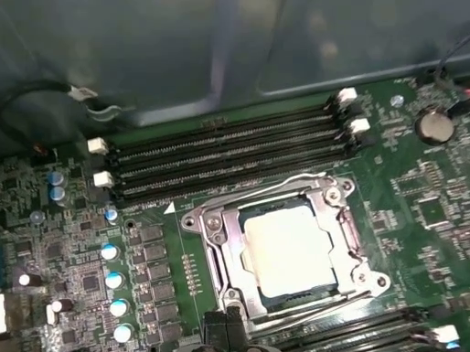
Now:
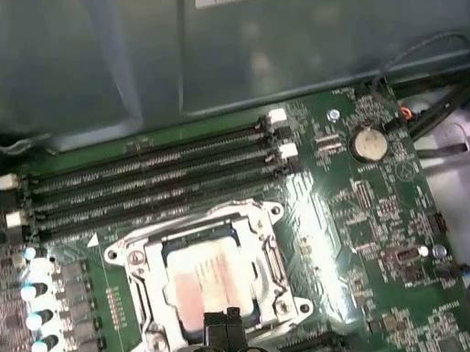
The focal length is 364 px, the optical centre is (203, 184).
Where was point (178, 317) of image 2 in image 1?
[256, 283]
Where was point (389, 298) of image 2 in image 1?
[467, 276]
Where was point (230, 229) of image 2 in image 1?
[305, 200]
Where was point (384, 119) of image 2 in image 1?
[446, 106]
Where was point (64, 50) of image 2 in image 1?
out of view
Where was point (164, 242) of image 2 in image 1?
[240, 210]
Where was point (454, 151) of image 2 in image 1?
out of view
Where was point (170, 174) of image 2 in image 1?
[244, 148]
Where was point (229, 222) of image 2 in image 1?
[303, 193]
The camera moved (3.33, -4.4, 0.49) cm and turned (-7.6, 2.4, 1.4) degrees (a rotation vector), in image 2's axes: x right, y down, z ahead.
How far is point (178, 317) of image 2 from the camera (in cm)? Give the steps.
In image 1: (256, 283)
Lens distortion: small
Without the rotation = (256, 283) rotated by (7.6, -2.4, -1.4) degrees = (241, 231)
Parallax in y = 231 − 317 = -86 px
Pixels from centre = 231 − 184 = 47 px
Depth = (focal length × move down − pixels from centre × move ahead) ÷ parallax = (364 × (-4.4) − 47 × 0.49) ÷ (-86) = (-1601.6 − 23.03) ÷ (-86) = -1624.63 ÷ (-86) = 18.9 cm
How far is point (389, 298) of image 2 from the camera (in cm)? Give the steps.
In image 1: (467, 276)
Lens distortion: small
Without the rotation = (467, 276) rotated by (7.6, -2.4, -1.4) degrees = (440, 218)
Parallax in y = 218 − 298 = -80 px
Pixels from centre = 218 − 184 = 34 px
Depth = (focal length × move down − pixels from centre × move ahead) ÷ parallax = (364 × (-4.4) − 34 × 0.49) ÷ (-80) = (-1601.6 − 16.66) ÷ (-80) = -1618.26 ÷ (-80) = 20.2 cm
